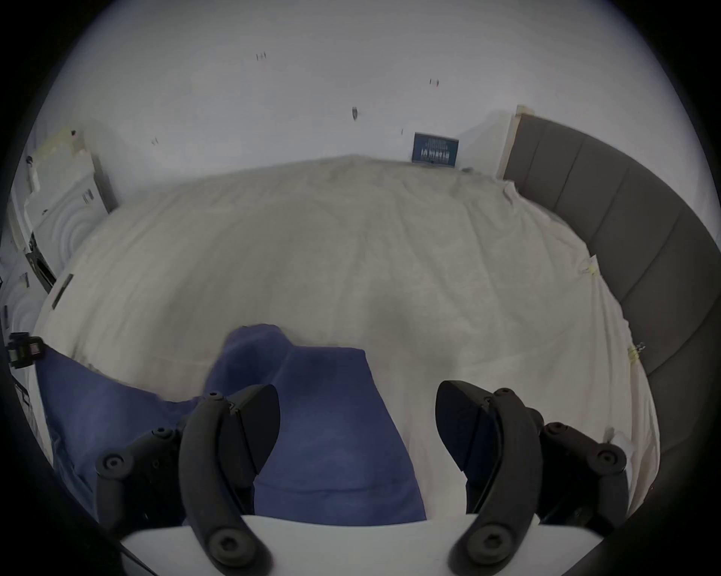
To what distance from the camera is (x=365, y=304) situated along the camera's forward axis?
0.241m

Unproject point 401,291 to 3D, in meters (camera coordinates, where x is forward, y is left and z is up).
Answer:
(0.253, -0.049, -0.004)

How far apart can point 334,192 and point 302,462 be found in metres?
0.465

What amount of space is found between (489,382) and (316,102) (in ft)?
2.945

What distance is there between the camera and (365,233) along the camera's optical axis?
1.079 feet

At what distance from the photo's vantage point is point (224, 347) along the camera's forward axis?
19.8 cm

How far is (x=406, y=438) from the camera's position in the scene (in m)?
0.152

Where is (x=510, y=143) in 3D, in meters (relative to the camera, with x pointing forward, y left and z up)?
(0.554, -0.568, 0.551)

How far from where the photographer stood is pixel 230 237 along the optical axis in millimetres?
327

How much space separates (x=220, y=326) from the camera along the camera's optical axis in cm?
21.5

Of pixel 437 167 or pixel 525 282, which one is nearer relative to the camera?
pixel 525 282

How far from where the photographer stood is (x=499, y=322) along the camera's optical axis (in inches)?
8.73

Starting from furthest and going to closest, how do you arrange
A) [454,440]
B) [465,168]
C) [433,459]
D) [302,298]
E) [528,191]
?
[465,168] → [528,191] → [302,298] → [433,459] → [454,440]

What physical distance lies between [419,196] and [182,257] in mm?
494

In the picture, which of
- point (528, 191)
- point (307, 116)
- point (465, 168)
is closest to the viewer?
point (528, 191)

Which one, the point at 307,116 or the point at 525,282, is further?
the point at 307,116

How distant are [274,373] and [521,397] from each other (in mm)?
257

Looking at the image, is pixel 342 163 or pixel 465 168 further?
pixel 465 168

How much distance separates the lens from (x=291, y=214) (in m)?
0.372

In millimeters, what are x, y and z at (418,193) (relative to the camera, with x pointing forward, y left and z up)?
(445, -131, 216)

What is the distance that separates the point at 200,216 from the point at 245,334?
1.265 ft

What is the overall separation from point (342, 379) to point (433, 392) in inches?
3.36

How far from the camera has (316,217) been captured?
1.192ft
